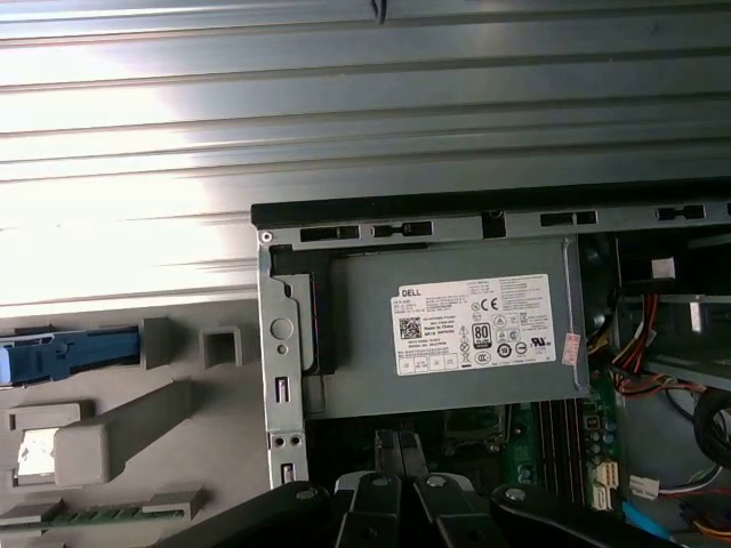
Looking at point 38,497 and the grey fixture at 149,417, the one further back is point 38,497.
Looking at point 321,397 and the disk at 69,356, the one further back is the disk at 69,356.
Looking at point 374,484 and point 102,321, the one further back is point 102,321.
Looking at point 448,218 and point 66,384, the one further back is point 66,384.
The distance between the lens and point 125,264 is 370 mm.
